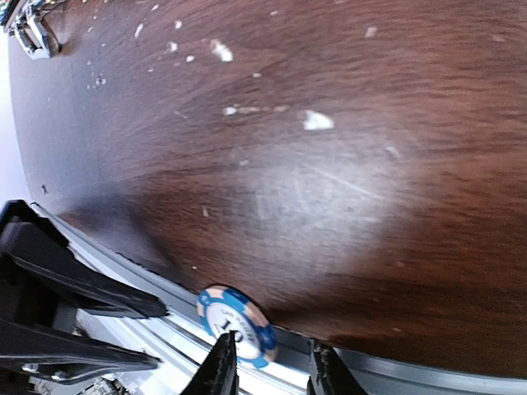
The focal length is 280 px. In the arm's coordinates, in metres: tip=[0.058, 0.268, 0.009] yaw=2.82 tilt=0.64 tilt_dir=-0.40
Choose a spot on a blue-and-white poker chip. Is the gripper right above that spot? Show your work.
Blue-and-white poker chip: at (226, 310)
Where the gripper would land: (272, 345)
Error right in the picture ≈ -0.020 m
Error up in the picture ≈ 0.008 m
Picture right, in the arm's axes = (cos(yaw), sin(yaw)) = (cos(2.82), sin(2.82)) = (-0.949, 0.316)
Picture up, in the arm's axes = (-sin(yaw), cos(yaw)) = (-0.316, -0.949)
Move = error right · picture right + error up · picture up = -0.020 · (-0.949, 0.316) + 0.008 · (-0.316, -0.949) = (0.016, -0.014) m
New position = tip + move = (0.058, 0.268) + (0.016, -0.014) = (0.074, 0.254) m
Distance to move = √(0.016² + (-0.014)²) = 0.021 m
Lined up (within 0.02 m)? 0.021 ≥ 0.02, so no
